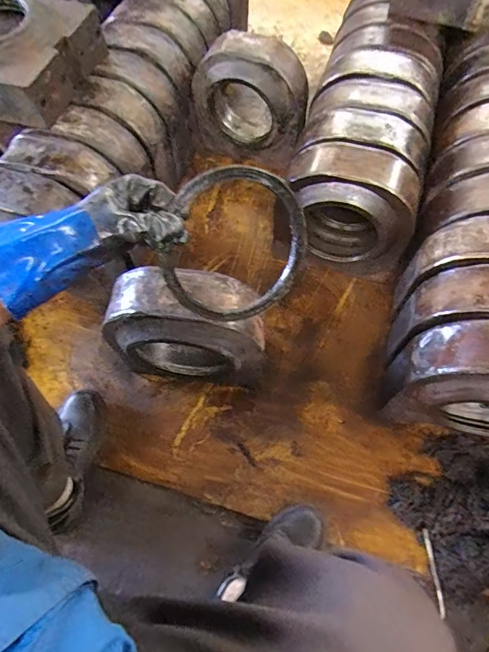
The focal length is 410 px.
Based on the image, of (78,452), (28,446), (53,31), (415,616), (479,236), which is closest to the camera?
(415,616)

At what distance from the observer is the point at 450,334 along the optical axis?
652 mm

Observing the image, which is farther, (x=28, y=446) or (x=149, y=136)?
(x=149, y=136)

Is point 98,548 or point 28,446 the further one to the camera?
point 98,548

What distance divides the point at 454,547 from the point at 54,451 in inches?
28.11

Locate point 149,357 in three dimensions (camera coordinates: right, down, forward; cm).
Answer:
(-18.4, 6.1, 79.0)

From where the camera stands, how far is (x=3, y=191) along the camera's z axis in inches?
30.11

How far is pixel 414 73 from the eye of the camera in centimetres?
89.8

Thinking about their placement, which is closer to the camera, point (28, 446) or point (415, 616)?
point (415, 616)

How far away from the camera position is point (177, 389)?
0.900 m

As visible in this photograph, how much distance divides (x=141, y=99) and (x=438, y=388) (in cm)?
85.1

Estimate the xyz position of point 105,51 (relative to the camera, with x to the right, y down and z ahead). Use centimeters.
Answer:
(-32.1, -63.6, 93.9)

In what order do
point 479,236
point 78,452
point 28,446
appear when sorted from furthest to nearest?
point 78,452
point 479,236
point 28,446

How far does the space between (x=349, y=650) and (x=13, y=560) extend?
29.5 cm

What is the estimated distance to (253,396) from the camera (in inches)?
34.88

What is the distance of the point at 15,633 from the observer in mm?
279

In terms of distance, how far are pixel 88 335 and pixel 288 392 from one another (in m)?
0.485

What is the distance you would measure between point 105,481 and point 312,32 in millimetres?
1650

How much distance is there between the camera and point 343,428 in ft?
2.791

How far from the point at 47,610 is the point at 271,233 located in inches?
35.65

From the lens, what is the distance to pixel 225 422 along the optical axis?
0.865 meters

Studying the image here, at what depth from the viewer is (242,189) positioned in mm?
1167

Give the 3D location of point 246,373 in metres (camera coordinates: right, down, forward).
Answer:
(0.005, 0.105, 0.900)
